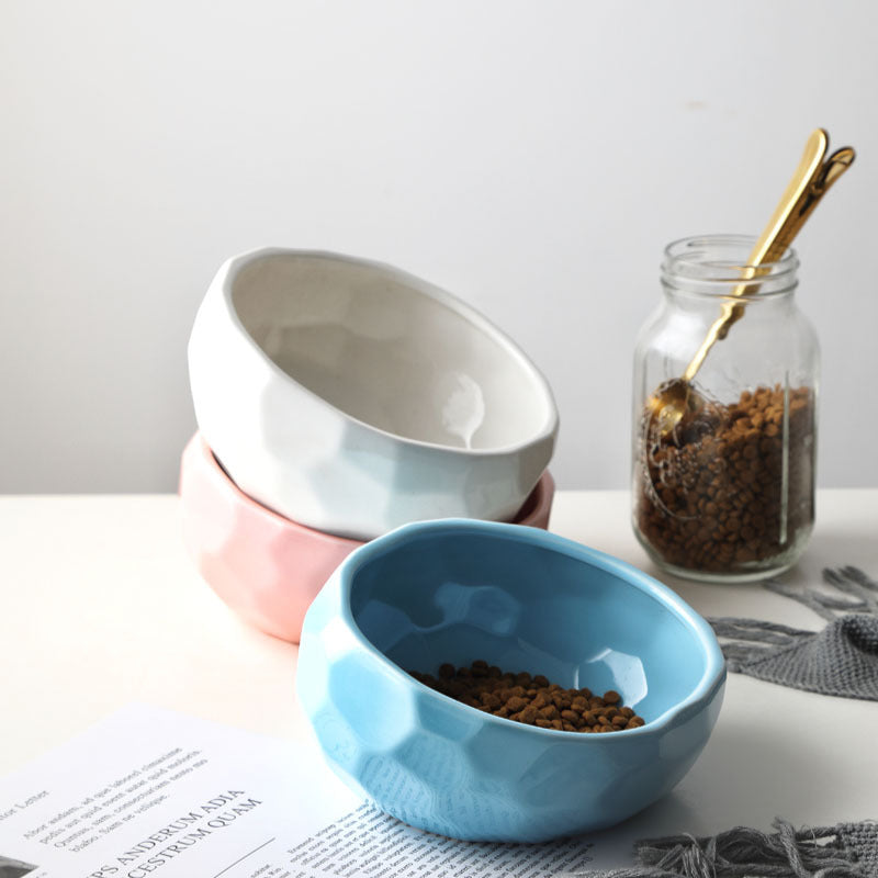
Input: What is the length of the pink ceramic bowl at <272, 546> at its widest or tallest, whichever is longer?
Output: 15 cm.
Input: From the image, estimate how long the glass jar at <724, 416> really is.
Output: 15 cm.
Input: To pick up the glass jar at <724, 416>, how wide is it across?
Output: 8 cm.
